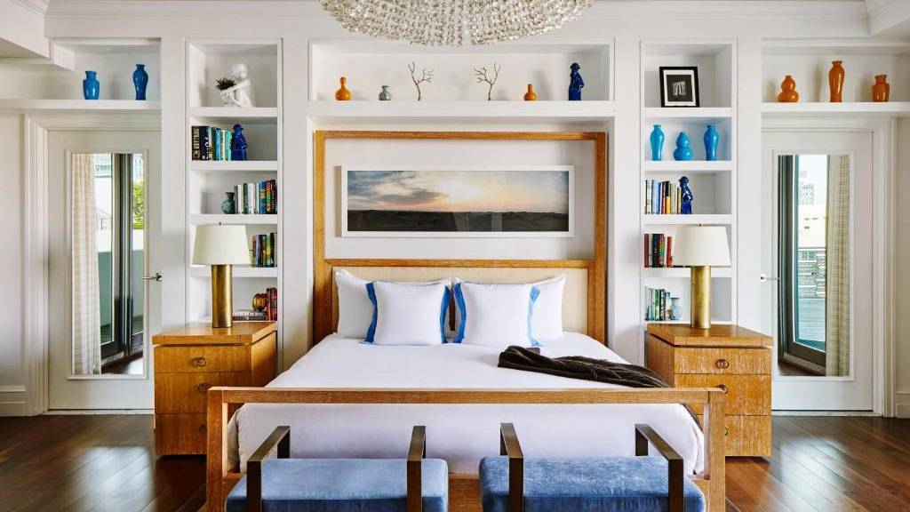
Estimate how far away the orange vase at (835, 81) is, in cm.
403.9
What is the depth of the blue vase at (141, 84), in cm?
403.5
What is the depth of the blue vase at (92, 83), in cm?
402.0
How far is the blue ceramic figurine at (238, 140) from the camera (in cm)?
403.5
